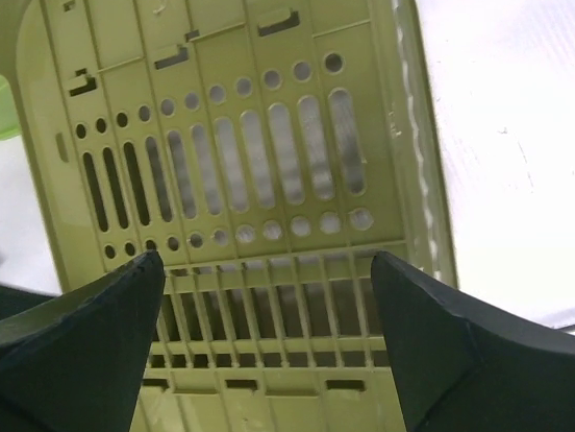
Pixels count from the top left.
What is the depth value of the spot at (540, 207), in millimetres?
314 millimetres
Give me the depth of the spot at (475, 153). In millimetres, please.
319 millimetres
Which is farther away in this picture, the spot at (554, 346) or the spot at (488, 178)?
the spot at (488, 178)
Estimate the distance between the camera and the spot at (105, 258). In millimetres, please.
261 millimetres
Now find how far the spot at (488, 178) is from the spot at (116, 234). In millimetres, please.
277 millimetres
